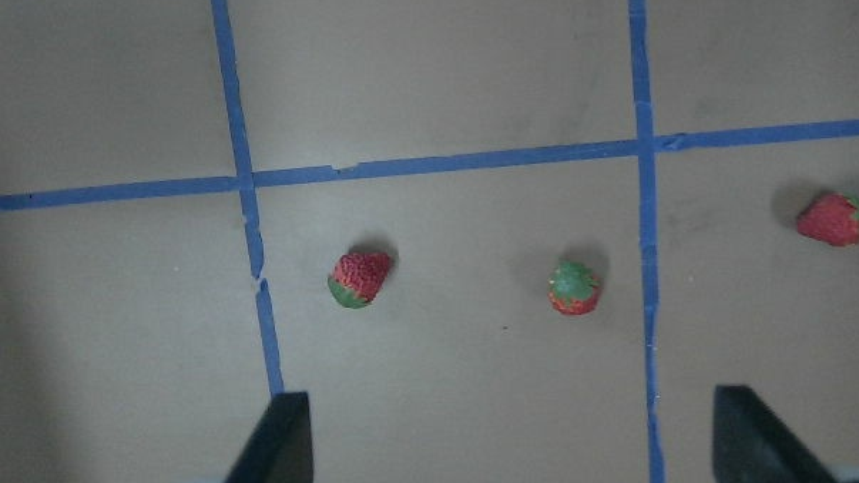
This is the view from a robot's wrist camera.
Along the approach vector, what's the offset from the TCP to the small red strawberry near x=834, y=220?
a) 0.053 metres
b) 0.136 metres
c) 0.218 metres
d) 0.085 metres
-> c)
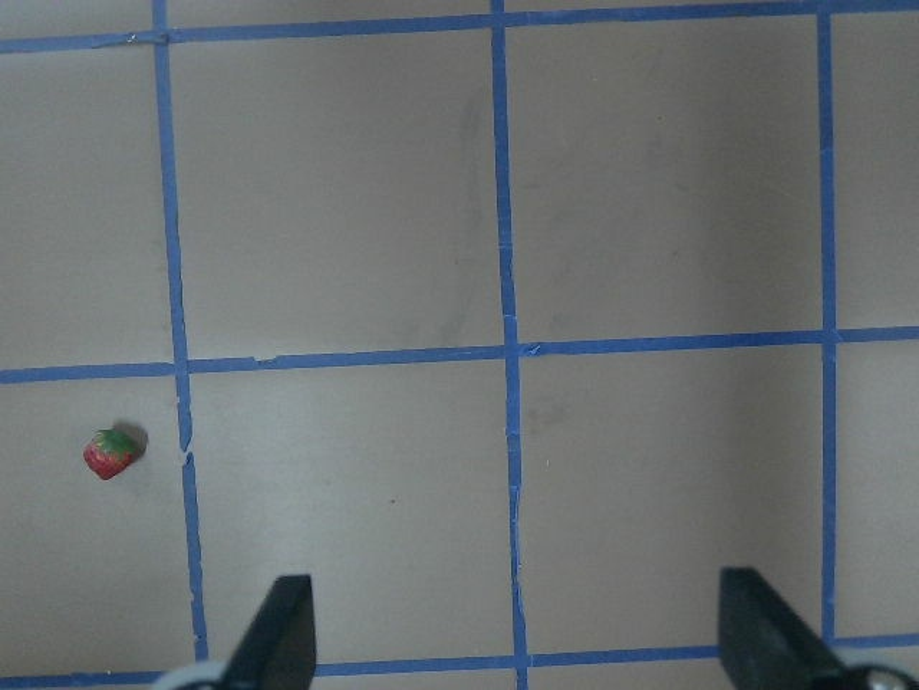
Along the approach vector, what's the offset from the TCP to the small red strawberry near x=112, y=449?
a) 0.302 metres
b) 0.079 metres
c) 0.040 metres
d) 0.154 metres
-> a)
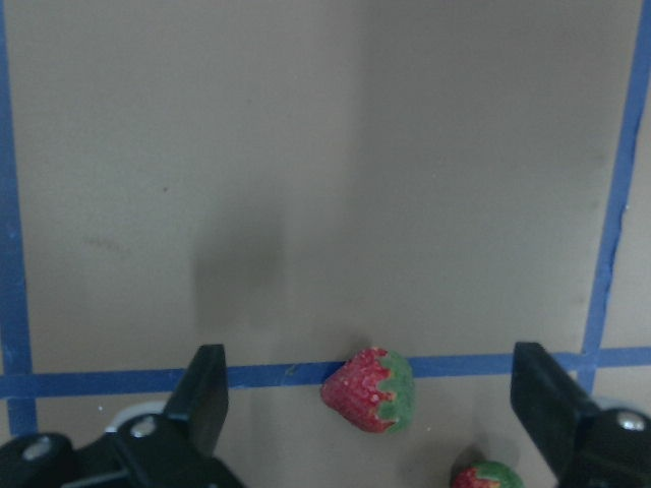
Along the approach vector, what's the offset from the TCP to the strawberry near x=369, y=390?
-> 0.009 metres
